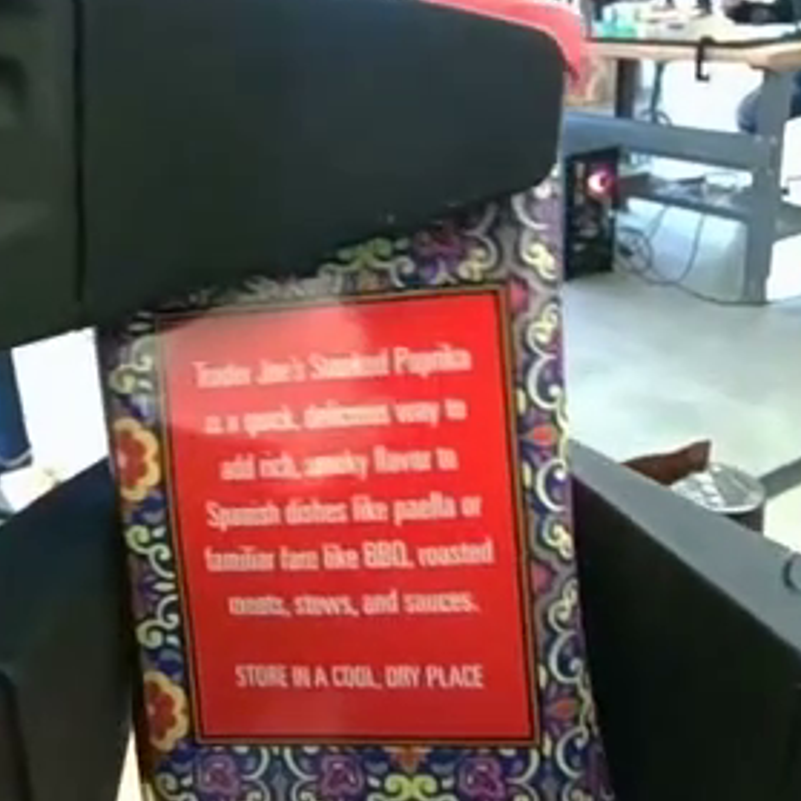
The physical width of the red label at x=343, y=437 comes out to 0.03 meters.
